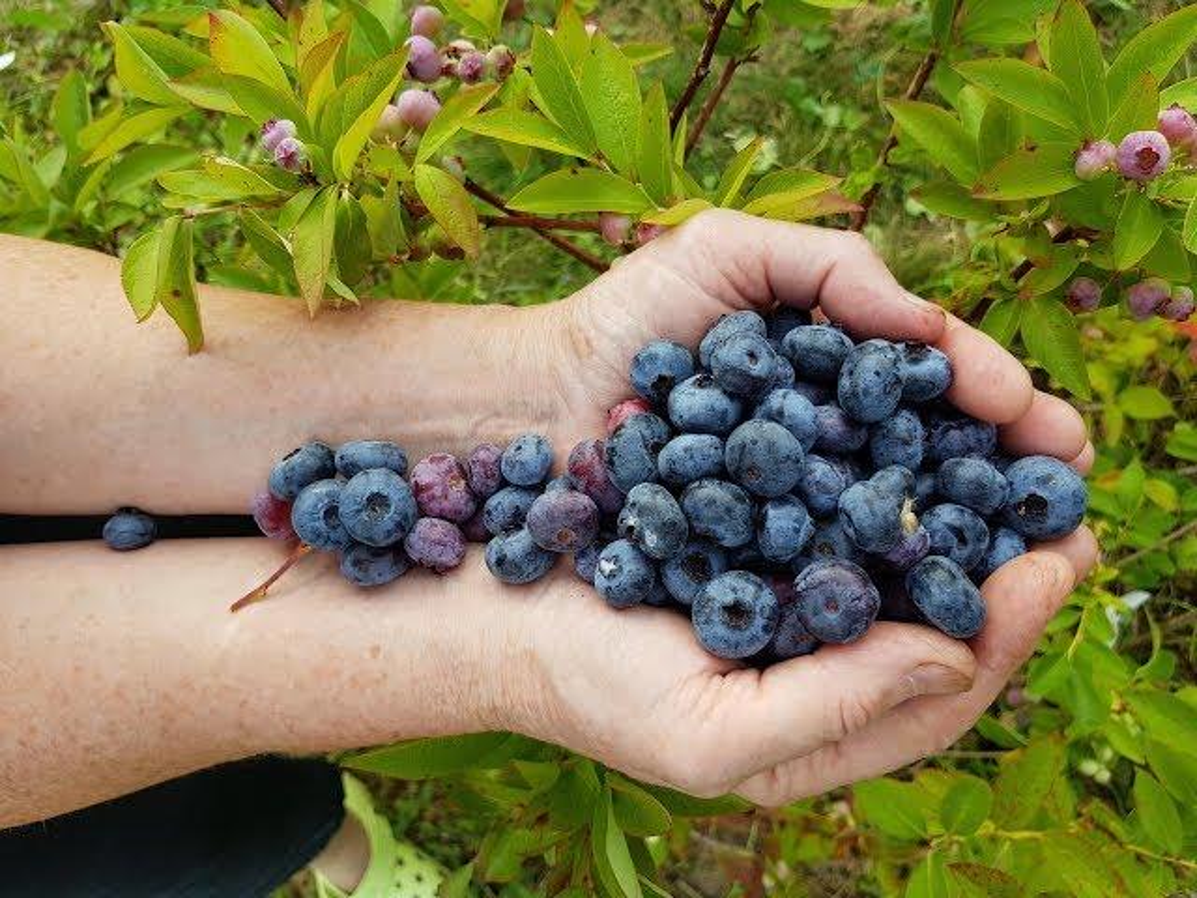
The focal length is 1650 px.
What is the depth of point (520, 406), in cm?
36.8
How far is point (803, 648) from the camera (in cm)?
31.0
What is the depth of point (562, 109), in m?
0.322
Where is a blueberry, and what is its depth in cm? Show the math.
Location: (1044, 498)
Edge pixels: (1018, 461), (1067, 534)
Apparent size = √((1067 - 1018)² + (534 - 461)²) = 88 px
Actual size ≈ 1.7 cm
Distance from the camera = focal length × actual size / apparent size = 1650 × 1.7 / 88 = 31.9 cm
